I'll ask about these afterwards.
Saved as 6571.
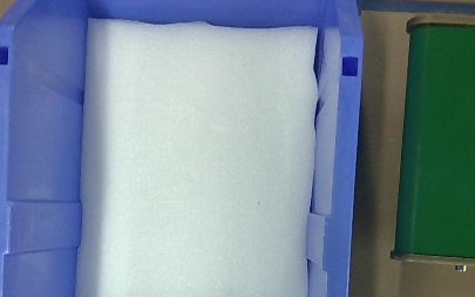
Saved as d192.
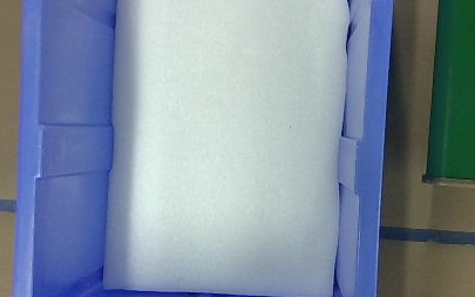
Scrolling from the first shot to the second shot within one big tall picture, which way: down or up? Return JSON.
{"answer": "down"}
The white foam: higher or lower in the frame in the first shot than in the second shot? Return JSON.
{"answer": "lower"}
